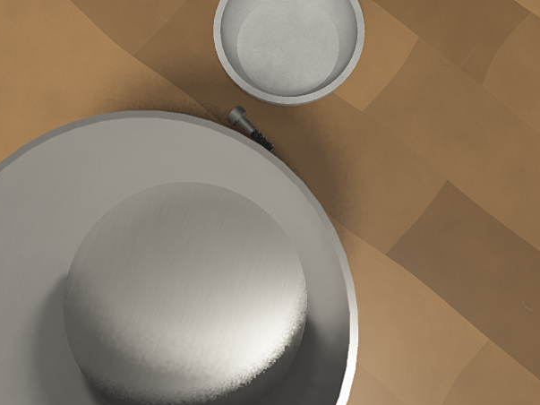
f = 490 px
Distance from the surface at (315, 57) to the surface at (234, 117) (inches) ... 2.4
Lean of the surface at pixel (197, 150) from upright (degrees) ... 5
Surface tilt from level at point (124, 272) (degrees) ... 0
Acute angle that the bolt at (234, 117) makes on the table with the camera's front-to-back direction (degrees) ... 40
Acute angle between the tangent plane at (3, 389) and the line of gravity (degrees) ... 4
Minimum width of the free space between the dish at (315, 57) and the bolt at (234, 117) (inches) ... 0.3
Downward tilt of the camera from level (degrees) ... 83
